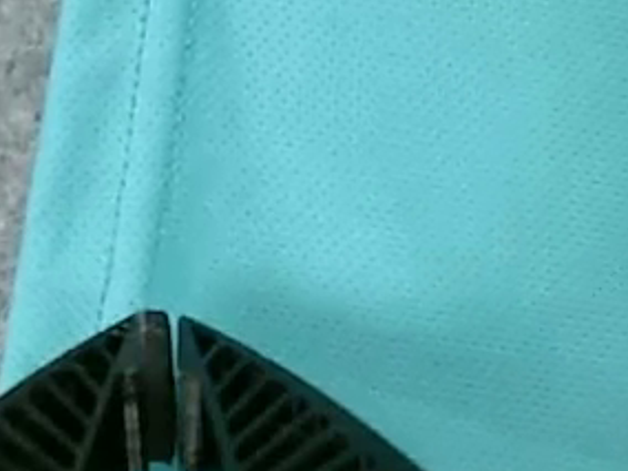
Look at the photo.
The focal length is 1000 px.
1. Give me the depth of point column 547, row 346. A rough figure will do. Tell me briefly.
Somewhere near 15 cm.
2. Distance from camera to point column 467, row 346: does it exceed 6.9 cm? Write 1 for yes and 0 for no.
1
3. Point column 315, row 266 — depth? A rough figure will do. Tell me briefly.
It's about 14 cm away.
4. Say the depth of point column 626, row 96. A rough figure will do. Tell me briefly.
15 cm from the camera.
5. How far apart, point to point, are point column 467, row 346 and point column 547, row 346? A rough figure will do. Tell me briefly.
My estimate is 1 cm.
